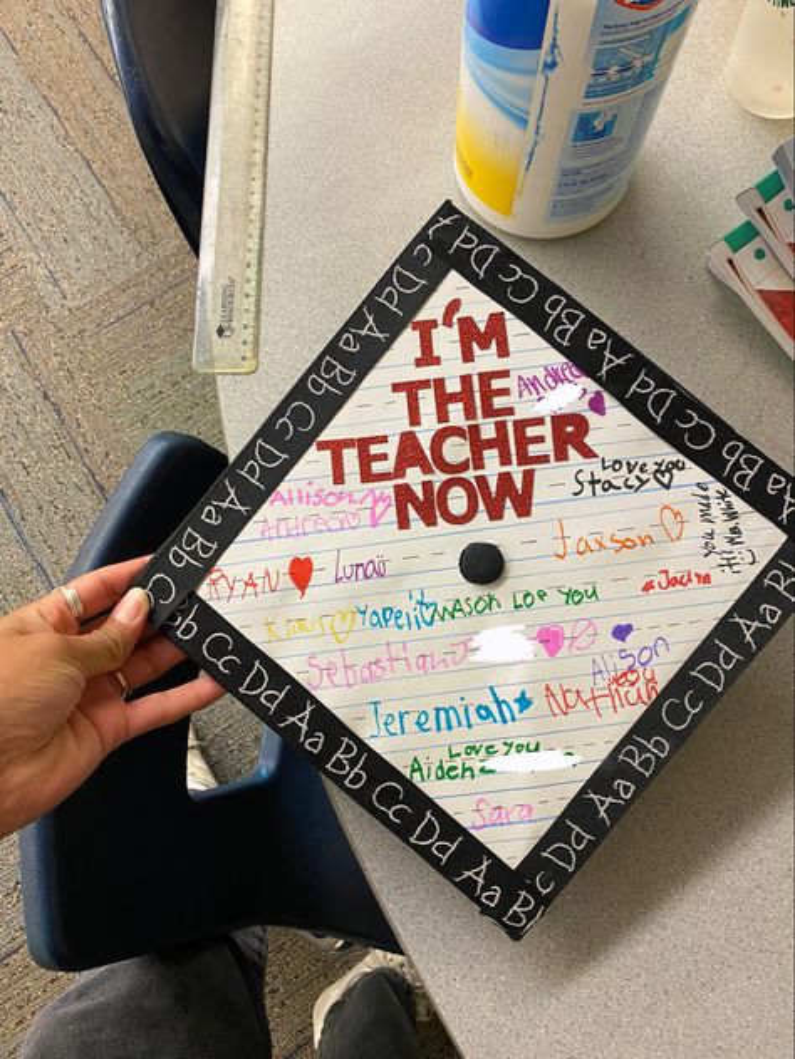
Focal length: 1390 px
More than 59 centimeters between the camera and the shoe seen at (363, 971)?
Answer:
yep
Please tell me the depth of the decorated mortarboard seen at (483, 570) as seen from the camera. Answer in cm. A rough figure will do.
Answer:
67 centimeters
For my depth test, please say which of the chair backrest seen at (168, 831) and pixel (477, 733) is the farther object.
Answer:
the chair backrest seen at (168, 831)
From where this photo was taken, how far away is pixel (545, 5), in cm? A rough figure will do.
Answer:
58 centimeters
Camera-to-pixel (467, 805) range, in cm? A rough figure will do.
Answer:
66 centimeters
